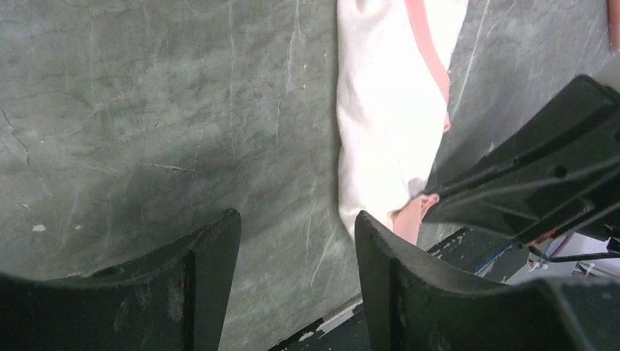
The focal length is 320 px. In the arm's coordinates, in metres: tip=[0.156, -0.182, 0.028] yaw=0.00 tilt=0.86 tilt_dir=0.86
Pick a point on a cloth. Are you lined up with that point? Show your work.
Cloth: at (397, 33)
Going straight down, the gripper lands at: (274, 202)
Error right in the image ≈ 0.063 m
Error up in the image ≈ 0.086 m
Image right, in the arm's axes = (cos(yaw), sin(yaw)) = (cos(0.00), sin(0.00)) = (1.000, 0.000)
Image up, in the arm's axes = (-sin(yaw), cos(yaw)) = (0.000, 1.000)
Move = error right × image right + error up × image up = 0.063 × (1.000, 0.000) + 0.086 × (0.000, 1.000) = (0.063, 0.086) m
Goal = tip + move = (0.156, -0.182) + (0.063, 0.086) = (0.219, -0.096) m
Distance to move = √(0.063² + 0.086²) = 0.107 m
Lined up (within 0.02 m)? 0.107 ≥ 0.02, so no
